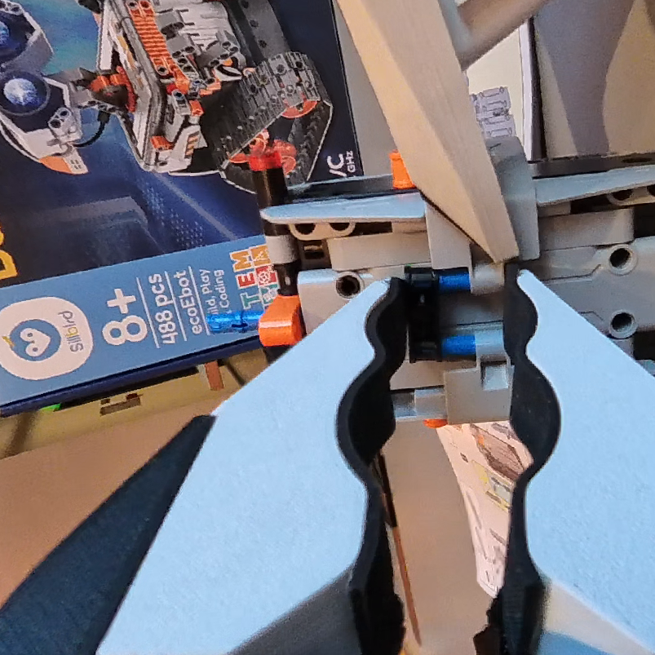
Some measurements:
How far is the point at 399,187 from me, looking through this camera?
About 0.157m.
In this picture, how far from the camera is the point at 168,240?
About 0.387m.
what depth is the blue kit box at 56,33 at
About 0.353m.
